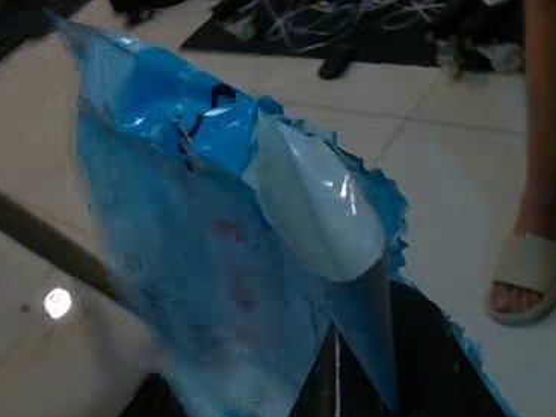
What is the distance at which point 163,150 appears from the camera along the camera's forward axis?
0.12 meters

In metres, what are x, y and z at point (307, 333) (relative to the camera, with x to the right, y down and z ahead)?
(0.006, 0.027, 0.131)

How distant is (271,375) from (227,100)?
76mm

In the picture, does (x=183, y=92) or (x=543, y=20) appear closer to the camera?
(x=183, y=92)

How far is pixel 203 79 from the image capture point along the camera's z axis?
122mm

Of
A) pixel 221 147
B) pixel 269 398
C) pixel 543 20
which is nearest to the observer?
pixel 221 147

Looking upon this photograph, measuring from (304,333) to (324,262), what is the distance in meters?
0.06

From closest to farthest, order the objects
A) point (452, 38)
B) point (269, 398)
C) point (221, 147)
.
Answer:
point (221, 147), point (269, 398), point (452, 38)

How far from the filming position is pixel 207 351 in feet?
0.56

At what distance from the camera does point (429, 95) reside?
129.8 centimetres

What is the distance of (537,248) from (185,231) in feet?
2.80

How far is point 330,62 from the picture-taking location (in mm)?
1509

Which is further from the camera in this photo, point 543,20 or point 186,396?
point 543,20

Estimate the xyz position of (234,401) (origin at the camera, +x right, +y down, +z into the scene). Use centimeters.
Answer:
(-1.2, 5.4, 17.2)

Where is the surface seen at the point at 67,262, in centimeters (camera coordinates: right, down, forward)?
(-28.8, 7.4, 87.1)

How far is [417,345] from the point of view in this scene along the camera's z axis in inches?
3.07

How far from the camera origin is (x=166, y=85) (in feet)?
0.41

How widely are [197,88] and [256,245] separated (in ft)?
0.11

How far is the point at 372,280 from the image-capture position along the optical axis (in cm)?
7.0

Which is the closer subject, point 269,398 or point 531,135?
point 269,398

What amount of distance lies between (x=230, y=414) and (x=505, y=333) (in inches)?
30.64

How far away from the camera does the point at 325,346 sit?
7.6 centimetres
